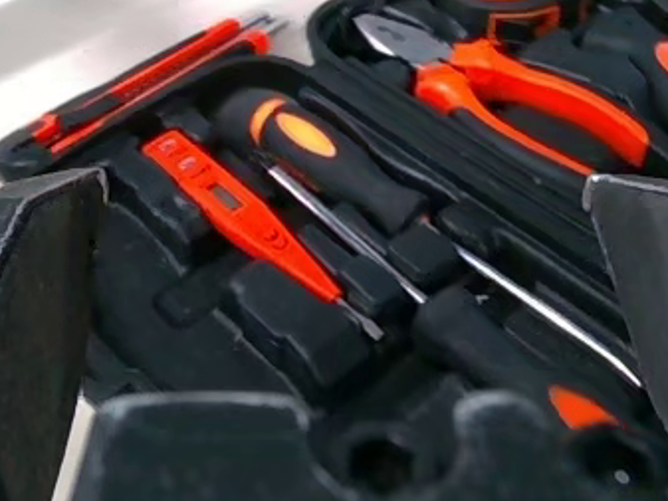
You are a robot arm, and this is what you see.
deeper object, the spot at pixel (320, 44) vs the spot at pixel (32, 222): the spot at pixel (320, 44)
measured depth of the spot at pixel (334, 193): 11 in
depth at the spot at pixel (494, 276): 10 in
